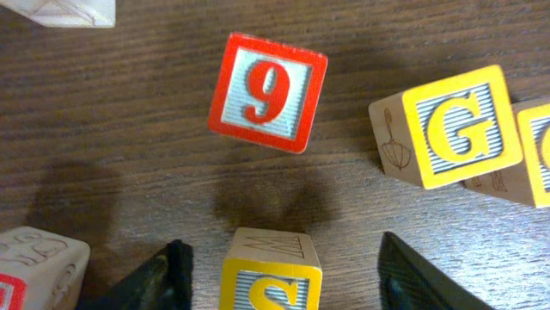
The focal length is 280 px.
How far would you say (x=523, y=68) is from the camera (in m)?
0.111

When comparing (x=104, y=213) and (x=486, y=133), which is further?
(x=104, y=213)

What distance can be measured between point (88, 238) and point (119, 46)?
80 millimetres

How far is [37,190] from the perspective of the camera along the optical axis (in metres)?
0.115

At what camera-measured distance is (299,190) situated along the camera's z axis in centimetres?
11.4

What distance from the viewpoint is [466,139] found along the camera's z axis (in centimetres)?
8.2

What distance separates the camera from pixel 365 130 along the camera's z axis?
0.113 meters

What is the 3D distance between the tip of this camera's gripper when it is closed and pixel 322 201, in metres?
0.031

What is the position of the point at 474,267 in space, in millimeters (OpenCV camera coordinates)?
(83, 46, 115)

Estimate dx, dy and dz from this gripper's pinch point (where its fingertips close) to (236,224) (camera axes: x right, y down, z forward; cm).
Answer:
(-1.5, -0.6, 2.0)

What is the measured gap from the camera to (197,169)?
4.49 inches

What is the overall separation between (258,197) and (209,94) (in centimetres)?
4.6

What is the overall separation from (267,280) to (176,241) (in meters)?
0.031

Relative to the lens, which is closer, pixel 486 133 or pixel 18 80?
pixel 486 133

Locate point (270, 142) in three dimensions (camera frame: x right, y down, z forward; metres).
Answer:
(-0.002, -0.004, 0.083)

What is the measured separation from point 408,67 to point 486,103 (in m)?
0.037

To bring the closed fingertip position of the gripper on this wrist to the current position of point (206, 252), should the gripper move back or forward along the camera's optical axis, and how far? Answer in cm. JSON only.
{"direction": "forward", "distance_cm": 2.0}

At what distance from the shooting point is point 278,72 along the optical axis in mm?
81

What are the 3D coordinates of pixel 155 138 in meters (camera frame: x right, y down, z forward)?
(-0.049, -0.007, 0.114)

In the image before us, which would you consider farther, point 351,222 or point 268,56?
point 351,222

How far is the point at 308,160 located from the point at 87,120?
3.62 inches

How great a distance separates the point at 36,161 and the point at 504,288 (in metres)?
0.202

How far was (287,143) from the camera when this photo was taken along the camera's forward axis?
0.272 feet

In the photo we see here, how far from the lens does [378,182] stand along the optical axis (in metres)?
0.114

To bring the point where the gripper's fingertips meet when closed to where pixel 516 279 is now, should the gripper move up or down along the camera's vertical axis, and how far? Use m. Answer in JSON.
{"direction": "down", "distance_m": 0.018}
